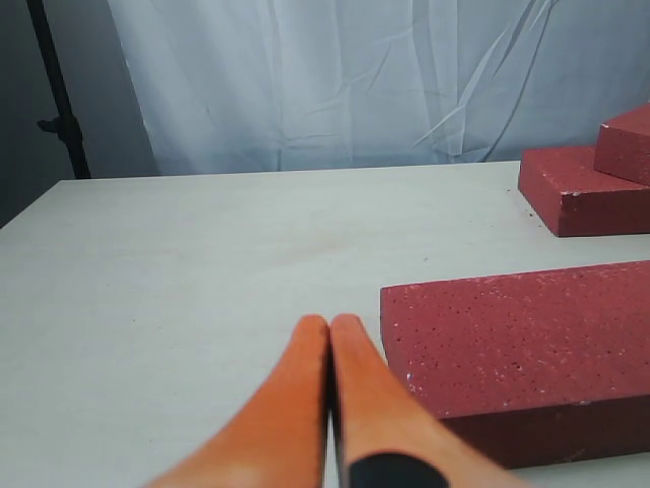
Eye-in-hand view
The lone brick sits 228 millimetres from the gripper's fingertips.
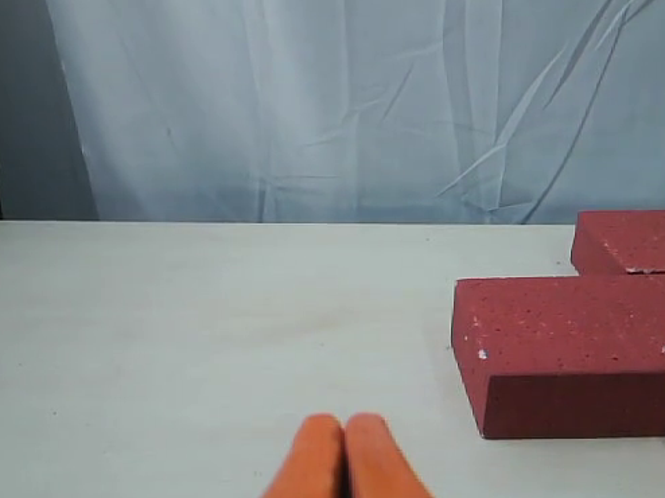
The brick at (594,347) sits 324 millimetres from the gripper's fingertips.
